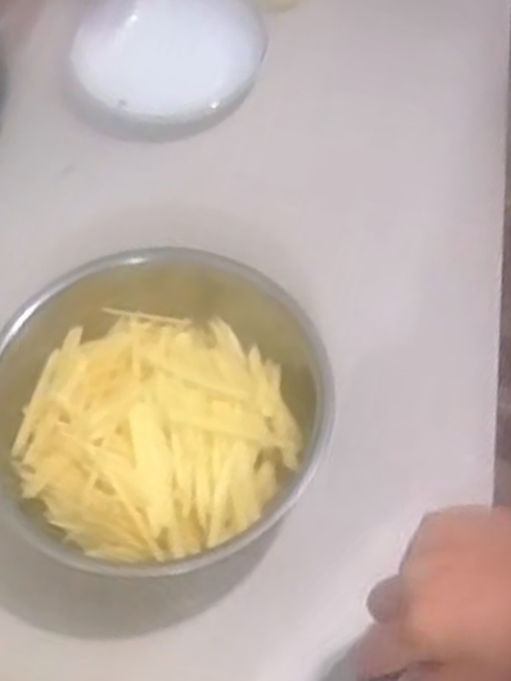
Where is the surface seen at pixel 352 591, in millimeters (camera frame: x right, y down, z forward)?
(65, 167, 670)

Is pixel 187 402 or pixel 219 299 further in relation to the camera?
pixel 219 299

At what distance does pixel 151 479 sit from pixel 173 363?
90 millimetres

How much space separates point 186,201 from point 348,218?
0.15 m

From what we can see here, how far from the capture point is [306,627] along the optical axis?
0.67 metres

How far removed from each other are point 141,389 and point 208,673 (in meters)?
0.19

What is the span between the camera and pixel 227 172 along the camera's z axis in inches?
35.12

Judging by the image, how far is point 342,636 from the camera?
0.66m

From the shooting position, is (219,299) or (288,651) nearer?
(288,651)

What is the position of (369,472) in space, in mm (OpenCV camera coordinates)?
(82, 95, 717)

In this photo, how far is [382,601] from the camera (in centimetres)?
51.7

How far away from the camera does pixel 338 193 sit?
0.91 m

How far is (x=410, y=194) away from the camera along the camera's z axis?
2.985 feet

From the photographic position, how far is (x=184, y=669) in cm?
65.5

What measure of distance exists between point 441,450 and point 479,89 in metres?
0.40

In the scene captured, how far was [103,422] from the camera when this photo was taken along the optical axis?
2.251ft

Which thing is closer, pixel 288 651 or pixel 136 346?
pixel 288 651

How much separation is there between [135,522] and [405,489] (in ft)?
0.63

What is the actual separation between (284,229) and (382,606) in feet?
1.45

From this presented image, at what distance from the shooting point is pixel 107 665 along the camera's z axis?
0.67m

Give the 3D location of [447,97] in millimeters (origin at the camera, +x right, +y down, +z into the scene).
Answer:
(187, -236, 931)
